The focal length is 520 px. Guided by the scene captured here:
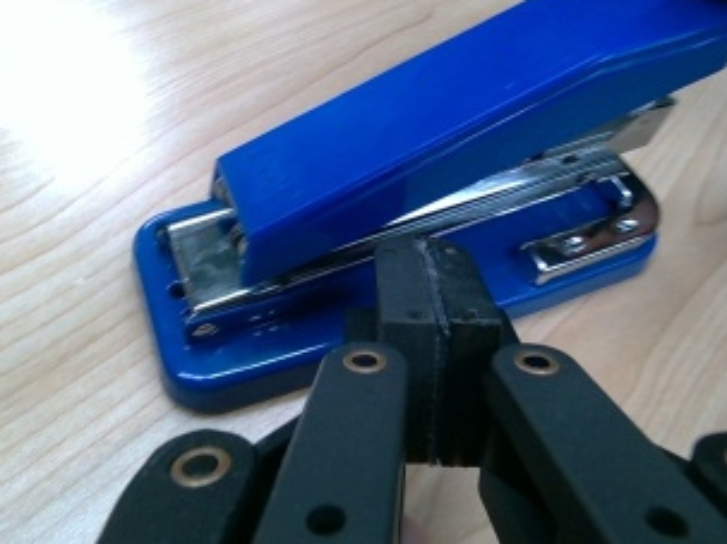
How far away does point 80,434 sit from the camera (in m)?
0.103

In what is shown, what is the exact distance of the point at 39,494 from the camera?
96 millimetres

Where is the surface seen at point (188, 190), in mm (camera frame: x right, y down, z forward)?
(-48, -22, 143)

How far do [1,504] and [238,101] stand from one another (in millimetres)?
124

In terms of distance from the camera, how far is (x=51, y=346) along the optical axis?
113mm

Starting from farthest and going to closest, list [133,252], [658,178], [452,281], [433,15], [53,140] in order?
[433,15]
[658,178]
[53,140]
[133,252]
[452,281]

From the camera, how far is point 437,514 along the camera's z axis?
4.04 inches

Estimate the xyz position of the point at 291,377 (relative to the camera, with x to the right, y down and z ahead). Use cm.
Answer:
(-1.5, 2.2, 11.0)

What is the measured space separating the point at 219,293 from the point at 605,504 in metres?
0.083

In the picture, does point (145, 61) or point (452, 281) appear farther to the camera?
point (145, 61)

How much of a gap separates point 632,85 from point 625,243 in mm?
43

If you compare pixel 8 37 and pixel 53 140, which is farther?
pixel 8 37

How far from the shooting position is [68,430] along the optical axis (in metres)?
0.104

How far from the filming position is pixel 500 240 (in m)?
0.129

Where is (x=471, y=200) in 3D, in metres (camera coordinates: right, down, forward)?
(0.025, -0.017, 0.120)

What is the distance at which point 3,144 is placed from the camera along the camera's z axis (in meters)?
0.146

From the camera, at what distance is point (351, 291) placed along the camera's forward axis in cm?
11.4

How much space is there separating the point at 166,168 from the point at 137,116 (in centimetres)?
2.5

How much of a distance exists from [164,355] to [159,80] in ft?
0.348

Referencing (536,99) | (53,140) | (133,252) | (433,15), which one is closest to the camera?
(536,99)

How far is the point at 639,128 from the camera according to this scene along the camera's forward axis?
12.7cm

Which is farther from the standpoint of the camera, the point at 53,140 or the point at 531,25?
the point at 53,140
